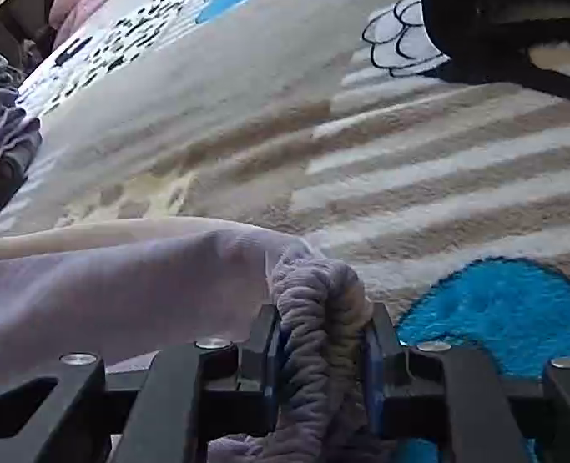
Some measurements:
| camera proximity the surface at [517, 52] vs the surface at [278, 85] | The surface at [517, 52] |
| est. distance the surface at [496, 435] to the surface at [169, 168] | 30 cm |
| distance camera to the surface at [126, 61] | 68 cm |
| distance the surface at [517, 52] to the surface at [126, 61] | 54 cm |
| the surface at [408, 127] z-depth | 24 cm |
